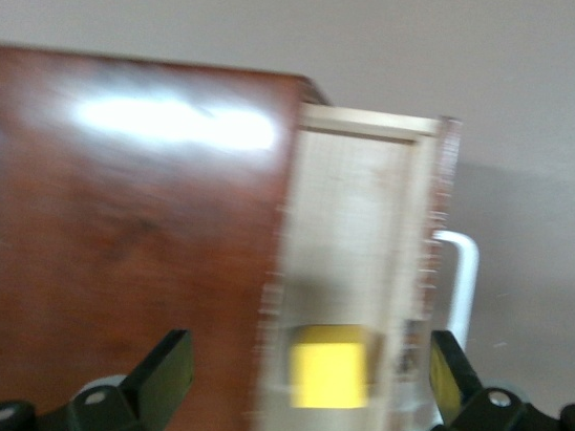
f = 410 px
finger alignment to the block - 0.6 cm to the right; 7.0 cm down
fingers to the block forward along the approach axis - 12.2 cm
